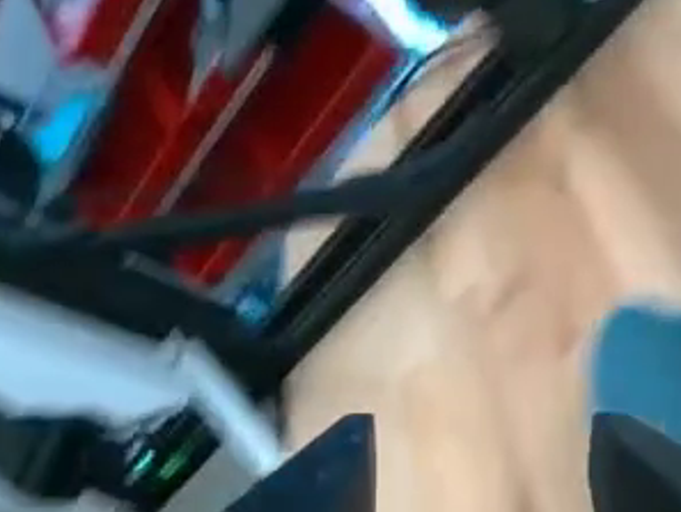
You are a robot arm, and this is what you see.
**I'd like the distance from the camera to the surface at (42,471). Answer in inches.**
About 27.9 in.

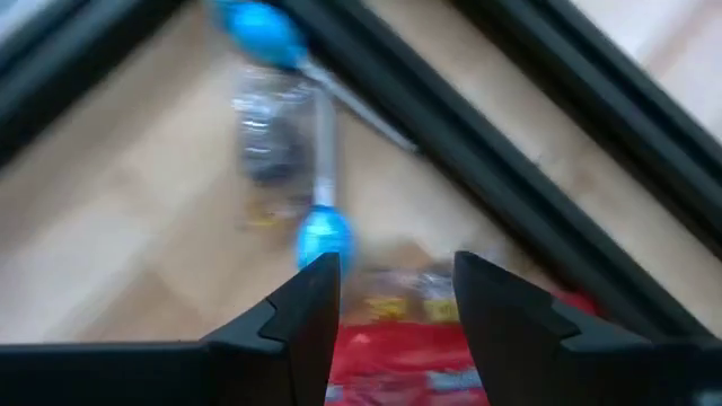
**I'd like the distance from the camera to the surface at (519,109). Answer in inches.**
About 5.7 in.

